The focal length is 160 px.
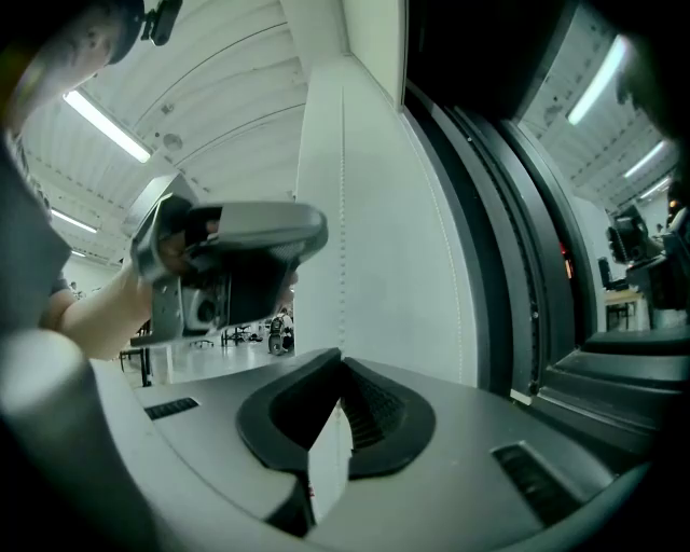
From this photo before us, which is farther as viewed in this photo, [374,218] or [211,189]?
[211,189]

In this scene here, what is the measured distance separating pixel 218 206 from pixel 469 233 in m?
0.278

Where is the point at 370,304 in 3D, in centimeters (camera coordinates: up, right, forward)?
(-3.9, 3.6, 20.7)

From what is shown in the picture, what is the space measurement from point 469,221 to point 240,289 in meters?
0.285

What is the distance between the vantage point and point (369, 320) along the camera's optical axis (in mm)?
203

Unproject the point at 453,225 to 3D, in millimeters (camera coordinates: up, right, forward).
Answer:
(72, 163, 207)

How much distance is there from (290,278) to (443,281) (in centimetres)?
19.0

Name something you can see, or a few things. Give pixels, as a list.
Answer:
- bead chain (342, 216)

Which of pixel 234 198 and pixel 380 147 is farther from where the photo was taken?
pixel 234 198

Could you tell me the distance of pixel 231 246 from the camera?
102 millimetres

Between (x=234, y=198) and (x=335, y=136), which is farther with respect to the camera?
(x=234, y=198)

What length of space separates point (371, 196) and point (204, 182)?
7.961 feet

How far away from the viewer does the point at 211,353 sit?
2635 mm

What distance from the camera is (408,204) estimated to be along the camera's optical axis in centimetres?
22.5

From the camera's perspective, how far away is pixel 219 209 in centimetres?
9.6

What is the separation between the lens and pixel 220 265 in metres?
0.115

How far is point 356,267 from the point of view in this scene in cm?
21.8

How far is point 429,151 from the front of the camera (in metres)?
0.228
